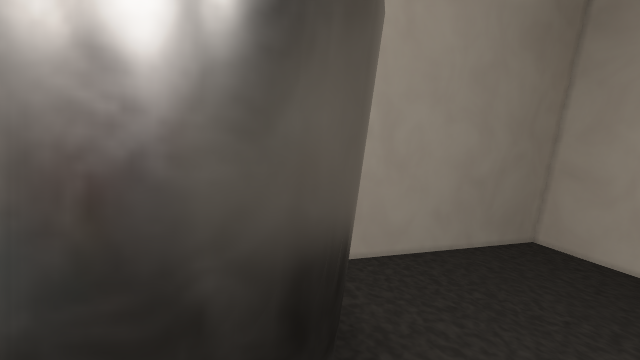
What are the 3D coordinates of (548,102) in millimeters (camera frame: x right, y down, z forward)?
(1735, -588, 2482)

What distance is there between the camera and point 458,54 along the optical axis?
1.939 metres

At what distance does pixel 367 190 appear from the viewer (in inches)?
70.95

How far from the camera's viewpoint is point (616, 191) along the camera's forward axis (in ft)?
7.503

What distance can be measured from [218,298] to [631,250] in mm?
2976

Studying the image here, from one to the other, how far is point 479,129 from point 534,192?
3.032 ft

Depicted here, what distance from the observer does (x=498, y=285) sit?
173.5cm

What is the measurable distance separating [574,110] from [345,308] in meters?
2.466

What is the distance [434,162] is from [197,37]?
78.59 inches

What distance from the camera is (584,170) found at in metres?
2.455

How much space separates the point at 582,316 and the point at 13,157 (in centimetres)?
201.3

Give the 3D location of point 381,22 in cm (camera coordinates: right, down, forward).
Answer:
(5.6, -14.4, 29.9)

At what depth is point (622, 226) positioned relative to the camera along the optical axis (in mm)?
2251

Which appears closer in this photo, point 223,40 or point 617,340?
point 223,40

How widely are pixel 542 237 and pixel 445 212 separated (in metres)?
1.167

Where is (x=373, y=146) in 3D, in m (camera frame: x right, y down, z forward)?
(0.289, -0.181, 1.765)

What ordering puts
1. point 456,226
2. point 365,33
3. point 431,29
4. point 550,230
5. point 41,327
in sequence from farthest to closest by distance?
point 550,230 > point 456,226 > point 431,29 > point 365,33 > point 41,327

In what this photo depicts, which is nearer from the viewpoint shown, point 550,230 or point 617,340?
point 617,340

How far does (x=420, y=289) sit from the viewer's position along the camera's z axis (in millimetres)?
1565

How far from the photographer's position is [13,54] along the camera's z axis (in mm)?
151

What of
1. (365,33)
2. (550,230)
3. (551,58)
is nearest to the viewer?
(365,33)

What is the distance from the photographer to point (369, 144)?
1750 millimetres

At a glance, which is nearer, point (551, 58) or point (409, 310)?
point (409, 310)
